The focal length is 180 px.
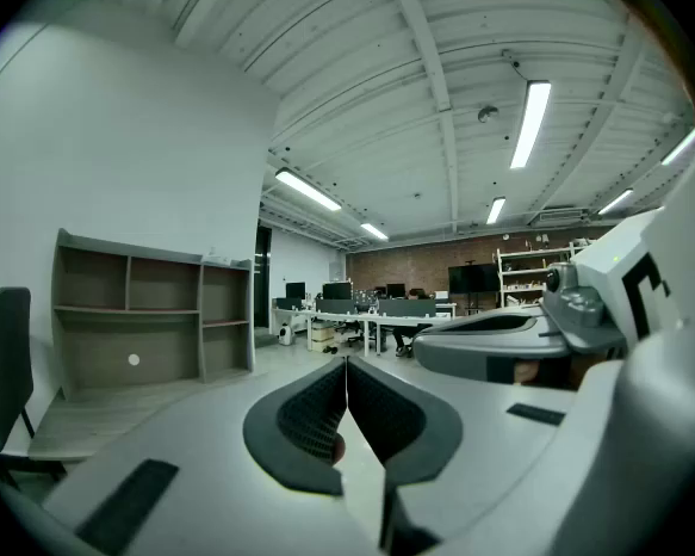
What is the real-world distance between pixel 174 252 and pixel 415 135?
245.5cm

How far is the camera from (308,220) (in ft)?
12.316

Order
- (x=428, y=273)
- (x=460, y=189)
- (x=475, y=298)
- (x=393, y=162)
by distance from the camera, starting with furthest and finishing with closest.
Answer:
(x=428, y=273), (x=475, y=298), (x=460, y=189), (x=393, y=162)

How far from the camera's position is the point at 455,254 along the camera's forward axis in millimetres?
4610

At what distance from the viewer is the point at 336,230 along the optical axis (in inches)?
177.40

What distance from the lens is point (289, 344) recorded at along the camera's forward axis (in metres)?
3.600

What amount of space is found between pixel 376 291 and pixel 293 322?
2.478m

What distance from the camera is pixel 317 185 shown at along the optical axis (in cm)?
272.9

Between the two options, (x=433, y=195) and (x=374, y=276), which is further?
(x=374, y=276)

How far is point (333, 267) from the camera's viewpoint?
549.9 cm

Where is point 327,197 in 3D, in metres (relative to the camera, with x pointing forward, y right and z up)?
(2.357, -0.278, 1.124)

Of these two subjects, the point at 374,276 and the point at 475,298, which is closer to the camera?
the point at 475,298

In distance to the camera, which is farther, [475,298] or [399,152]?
[475,298]

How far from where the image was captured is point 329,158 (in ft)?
6.496

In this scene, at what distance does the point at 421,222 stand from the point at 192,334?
4868mm

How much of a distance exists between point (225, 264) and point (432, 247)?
17.024ft

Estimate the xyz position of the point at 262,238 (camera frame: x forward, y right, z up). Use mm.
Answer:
(3923, -1993, 938)

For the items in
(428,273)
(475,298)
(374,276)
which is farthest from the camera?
(374,276)

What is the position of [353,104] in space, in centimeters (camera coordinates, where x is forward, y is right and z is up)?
(129.9, 7.4, 165.3)

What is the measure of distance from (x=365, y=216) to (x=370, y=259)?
187.8 cm

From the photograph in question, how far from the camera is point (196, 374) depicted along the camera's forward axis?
0.678 metres

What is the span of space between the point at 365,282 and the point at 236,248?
16.384 feet

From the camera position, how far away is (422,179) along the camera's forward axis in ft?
8.422
